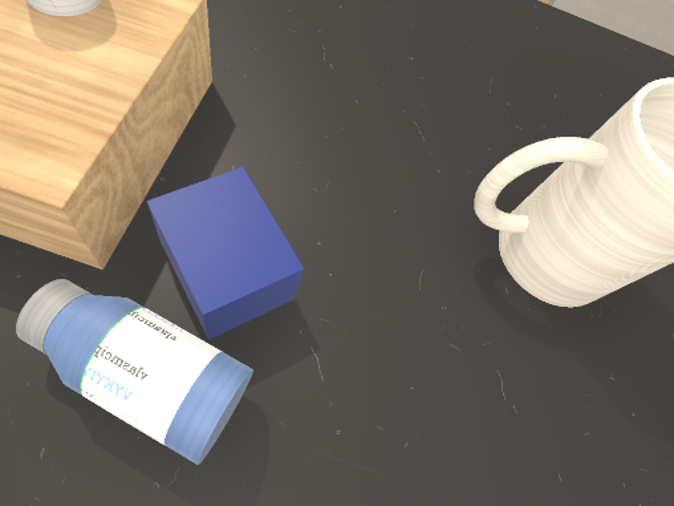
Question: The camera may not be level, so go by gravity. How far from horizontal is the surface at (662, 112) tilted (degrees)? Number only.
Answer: 90

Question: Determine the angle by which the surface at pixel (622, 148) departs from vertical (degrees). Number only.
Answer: 0

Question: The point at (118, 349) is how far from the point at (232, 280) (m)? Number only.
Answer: 0.05

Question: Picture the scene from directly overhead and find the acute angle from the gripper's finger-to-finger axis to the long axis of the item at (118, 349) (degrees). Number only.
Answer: 28

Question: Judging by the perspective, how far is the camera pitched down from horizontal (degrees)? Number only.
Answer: 60

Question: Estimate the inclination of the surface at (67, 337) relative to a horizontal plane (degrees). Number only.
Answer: 31

